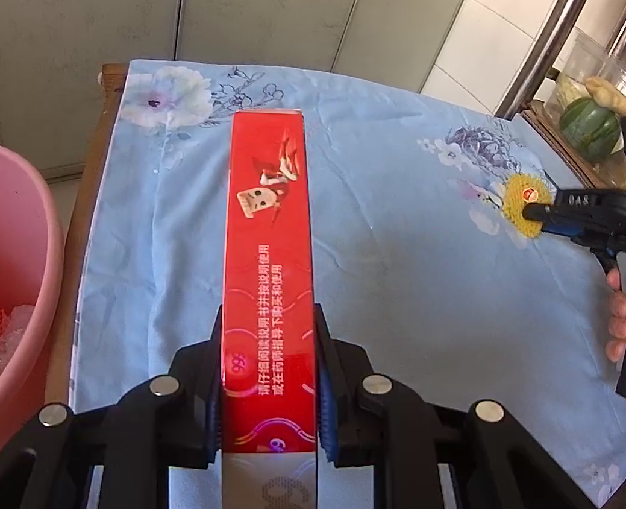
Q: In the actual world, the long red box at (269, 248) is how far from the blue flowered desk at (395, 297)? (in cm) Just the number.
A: 15.3
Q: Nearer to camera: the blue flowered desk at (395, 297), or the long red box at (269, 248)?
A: long red box
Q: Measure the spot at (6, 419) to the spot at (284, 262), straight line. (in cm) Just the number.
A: 15.7
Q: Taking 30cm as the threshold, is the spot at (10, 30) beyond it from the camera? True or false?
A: True.
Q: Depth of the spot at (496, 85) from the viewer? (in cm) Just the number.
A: 86.3
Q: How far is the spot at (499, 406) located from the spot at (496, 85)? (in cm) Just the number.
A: 104.3
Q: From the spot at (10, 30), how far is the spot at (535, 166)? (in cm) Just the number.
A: 84.8
